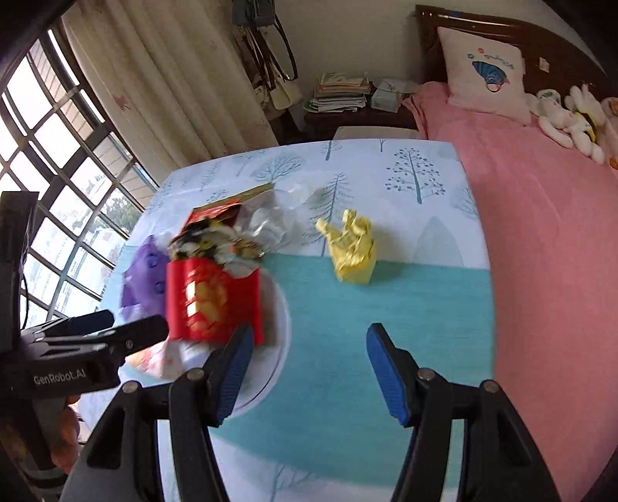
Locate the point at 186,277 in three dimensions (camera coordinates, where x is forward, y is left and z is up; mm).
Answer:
(227, 131, -13)

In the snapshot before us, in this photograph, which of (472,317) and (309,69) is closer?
(472,317)

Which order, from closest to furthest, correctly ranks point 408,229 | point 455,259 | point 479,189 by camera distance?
point 455,259, point 408,229, point 479,189

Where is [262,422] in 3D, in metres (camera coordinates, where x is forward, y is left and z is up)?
(0.192, 0.047, -0.153)

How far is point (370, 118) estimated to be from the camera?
0.752 m

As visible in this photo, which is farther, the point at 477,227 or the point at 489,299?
the point at 477,227

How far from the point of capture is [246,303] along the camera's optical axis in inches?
9.70

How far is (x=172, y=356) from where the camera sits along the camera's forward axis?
220mm

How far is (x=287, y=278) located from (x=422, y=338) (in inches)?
6.14

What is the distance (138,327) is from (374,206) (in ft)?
0.905

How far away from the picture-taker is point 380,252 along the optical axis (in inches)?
9.87

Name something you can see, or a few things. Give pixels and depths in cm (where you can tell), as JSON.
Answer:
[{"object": "pillow", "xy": [486, 73]}, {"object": "pink bed", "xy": [548, 232]}, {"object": "crumpled yellow paper", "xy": [353, 247], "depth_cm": 21.4}]

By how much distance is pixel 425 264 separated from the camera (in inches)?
9.04

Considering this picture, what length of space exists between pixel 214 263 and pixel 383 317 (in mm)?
188

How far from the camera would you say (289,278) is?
264 mm

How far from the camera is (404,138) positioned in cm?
70.5

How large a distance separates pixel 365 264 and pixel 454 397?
6.21 inches

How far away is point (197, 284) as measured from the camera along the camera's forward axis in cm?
22.4
